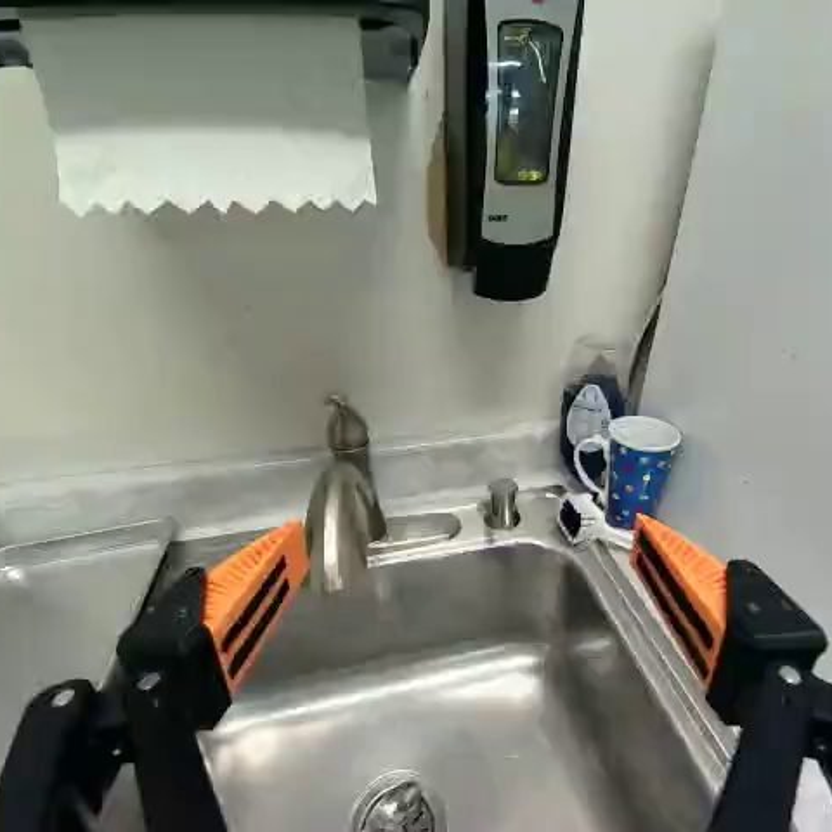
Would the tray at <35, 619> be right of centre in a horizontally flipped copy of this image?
yes

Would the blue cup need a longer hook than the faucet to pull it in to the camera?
yes

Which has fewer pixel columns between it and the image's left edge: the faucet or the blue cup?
the faucet

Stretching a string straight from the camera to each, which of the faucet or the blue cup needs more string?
the blue cup

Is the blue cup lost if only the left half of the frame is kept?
yes

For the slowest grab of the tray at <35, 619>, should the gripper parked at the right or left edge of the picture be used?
right

